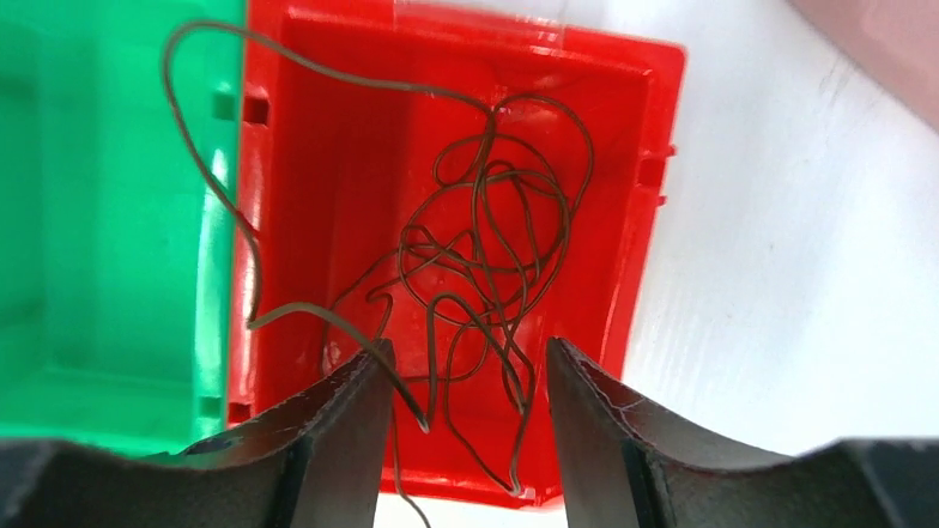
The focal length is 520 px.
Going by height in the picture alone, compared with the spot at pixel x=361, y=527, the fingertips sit higher.
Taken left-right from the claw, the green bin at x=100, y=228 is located 0.158 meters left.
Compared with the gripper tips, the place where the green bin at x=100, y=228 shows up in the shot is higher.
